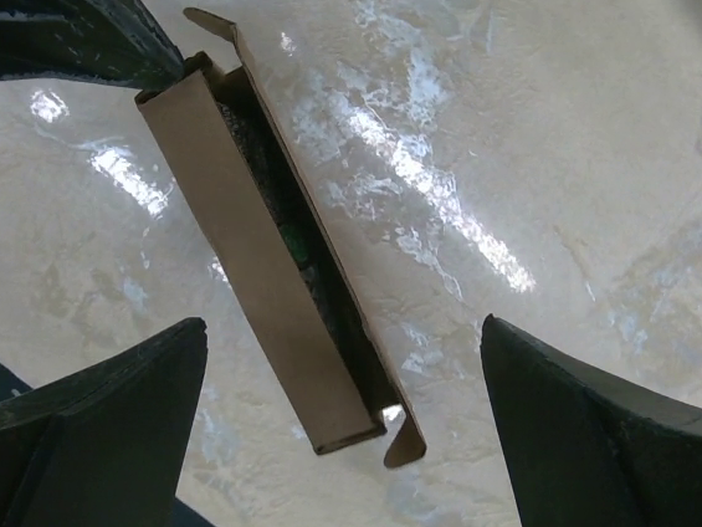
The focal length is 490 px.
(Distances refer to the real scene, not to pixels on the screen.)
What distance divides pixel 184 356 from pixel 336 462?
0.158 metres

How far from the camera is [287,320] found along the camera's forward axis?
0.511 ft

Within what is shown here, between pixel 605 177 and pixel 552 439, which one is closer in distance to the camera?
pixel 552 439

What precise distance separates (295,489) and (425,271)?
0.135 meters

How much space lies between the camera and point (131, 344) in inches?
9.51

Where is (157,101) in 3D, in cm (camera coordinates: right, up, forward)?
(-5.8, 4.8, 14.5)

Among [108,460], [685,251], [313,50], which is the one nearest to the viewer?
[108,460]

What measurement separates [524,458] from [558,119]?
0.176 meters

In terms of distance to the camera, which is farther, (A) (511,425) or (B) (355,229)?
(B) (355,229)

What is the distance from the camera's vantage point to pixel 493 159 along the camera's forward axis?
9.25 inches

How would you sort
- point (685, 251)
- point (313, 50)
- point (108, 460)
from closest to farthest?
point (108, 460), point (313, 50), point (685, 251)

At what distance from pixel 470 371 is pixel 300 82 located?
0.165m

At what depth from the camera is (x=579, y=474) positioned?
8.6cm

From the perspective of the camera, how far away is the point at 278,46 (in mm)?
222

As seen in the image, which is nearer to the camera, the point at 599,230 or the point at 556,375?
the point at 556,375

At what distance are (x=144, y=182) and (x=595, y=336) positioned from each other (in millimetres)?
237

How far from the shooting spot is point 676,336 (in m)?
0.254

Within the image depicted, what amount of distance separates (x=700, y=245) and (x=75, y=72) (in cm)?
27.8

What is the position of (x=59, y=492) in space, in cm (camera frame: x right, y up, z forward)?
(-4.4, -3.5, 7.2)

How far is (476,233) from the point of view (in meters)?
0.240

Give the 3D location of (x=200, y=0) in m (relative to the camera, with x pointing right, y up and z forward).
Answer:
(-0.067, 0.118, 0.218)

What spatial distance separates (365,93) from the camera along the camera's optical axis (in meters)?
0.228

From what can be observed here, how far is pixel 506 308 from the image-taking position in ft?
0.811
